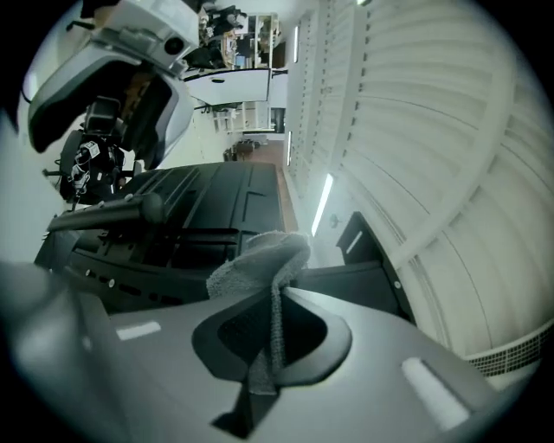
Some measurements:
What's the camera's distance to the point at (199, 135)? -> 256 centimeters
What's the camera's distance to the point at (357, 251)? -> 21 centimeters
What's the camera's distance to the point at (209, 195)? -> 36 centimeters
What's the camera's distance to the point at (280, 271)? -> 10 centimeters
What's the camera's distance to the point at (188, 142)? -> 220 centimeters
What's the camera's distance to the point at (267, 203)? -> 38 centimeters
